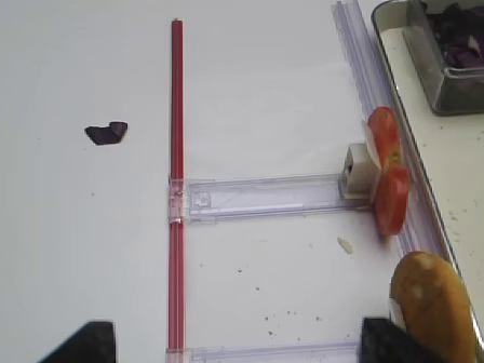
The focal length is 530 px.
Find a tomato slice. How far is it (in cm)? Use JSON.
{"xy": [390, 202], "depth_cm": 35.0}
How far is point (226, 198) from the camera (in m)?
0.410
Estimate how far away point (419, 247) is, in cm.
37.6
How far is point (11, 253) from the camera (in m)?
0.389
